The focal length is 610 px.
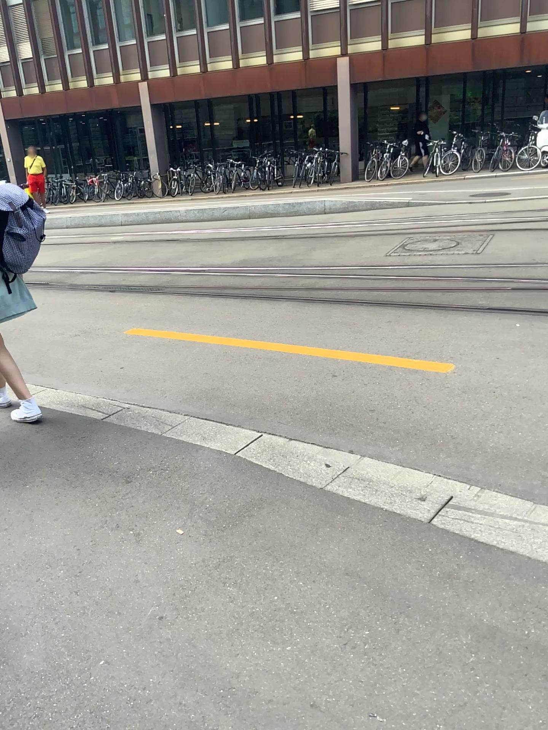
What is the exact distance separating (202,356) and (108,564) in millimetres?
2566

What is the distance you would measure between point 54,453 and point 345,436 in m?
1.50

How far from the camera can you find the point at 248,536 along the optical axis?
2.34 m

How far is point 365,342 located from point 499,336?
97 cm

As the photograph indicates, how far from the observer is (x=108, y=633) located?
1904mm

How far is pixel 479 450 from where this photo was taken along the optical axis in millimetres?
2918

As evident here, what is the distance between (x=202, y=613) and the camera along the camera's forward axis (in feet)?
6.44

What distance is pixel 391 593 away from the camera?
2.00 m

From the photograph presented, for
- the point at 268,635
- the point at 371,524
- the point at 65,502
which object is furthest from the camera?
the point at 65,502

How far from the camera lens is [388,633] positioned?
6.03 feet

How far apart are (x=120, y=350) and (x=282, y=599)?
3355 millimetres

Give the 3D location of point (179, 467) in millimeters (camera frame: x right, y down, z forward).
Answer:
(-439, 523, 2863)

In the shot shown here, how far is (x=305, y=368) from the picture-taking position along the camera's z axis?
421 cm

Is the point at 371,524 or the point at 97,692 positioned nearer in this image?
the point at 97,692

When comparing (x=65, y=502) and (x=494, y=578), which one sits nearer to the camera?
(x=494, y=578)

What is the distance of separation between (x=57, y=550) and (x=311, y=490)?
3.47 feet

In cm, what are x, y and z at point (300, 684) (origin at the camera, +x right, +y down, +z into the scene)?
(7, 91, 168)

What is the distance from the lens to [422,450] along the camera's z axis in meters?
2.97

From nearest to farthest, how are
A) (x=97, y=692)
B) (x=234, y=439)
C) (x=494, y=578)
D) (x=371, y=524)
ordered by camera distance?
(x=97, y=692) → (x=494, y=578) → (x=371, y=524) → (x=234, y=439)

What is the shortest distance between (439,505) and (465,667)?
0.85m

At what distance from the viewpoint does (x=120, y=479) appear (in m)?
2.79

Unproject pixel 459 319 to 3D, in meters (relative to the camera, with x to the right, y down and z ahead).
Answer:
(1.53, -0.31, 4.97)

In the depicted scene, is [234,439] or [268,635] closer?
[268,635]
